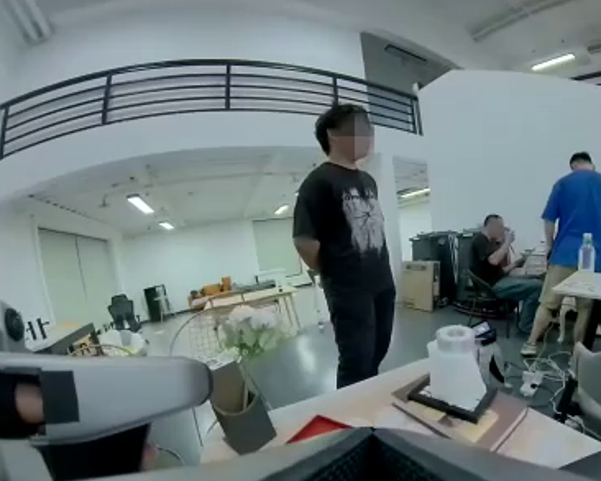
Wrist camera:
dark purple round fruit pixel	No dark purple round fruit in this image
distance to the point at [455, 122] minus distance to the point at [470, 288]	2.5 feet
person position in the image	[348, 261]
the point at [403, 204] vs the point at [247, 327] nearer	The point at [247, 327]
